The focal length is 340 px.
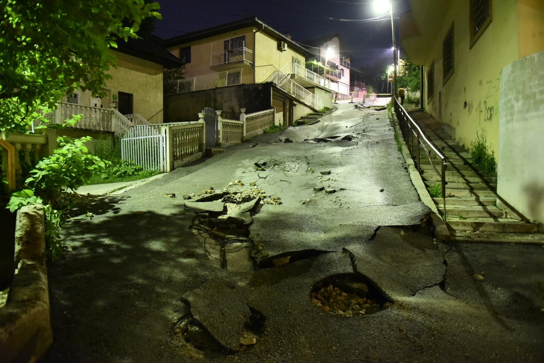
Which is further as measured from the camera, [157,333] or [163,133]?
[163,133]

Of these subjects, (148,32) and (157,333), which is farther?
(148,32)

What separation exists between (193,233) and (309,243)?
1741mm

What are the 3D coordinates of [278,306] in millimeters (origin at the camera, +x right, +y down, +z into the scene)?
(63, 1271, 3463)

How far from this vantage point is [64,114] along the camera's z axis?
12.3 m

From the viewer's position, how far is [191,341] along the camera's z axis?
9.68 ft

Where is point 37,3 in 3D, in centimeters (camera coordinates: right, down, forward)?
(-215, -163, 312)

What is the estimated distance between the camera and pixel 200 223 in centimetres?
557

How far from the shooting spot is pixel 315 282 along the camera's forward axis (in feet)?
12.8

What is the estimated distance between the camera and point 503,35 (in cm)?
718

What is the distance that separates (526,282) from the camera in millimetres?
3996

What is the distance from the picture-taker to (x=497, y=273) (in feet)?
14.0

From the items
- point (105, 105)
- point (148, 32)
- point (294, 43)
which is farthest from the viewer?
point (294, 43)

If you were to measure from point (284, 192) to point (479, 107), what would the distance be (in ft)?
18.1

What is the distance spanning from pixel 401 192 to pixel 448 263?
2.69 meters

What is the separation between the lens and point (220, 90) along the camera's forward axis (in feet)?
71.9

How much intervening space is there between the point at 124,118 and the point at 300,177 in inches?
332

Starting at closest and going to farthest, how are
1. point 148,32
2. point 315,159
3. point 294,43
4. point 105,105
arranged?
point 315,159
point 105,105
point 148,32
point 294,43

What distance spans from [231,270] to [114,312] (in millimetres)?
1446

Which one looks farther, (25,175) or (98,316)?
(25,175)

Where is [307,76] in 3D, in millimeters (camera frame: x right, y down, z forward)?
(3042, -8982, 29188)

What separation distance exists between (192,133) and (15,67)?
859 cm

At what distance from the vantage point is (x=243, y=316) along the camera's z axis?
3.29m
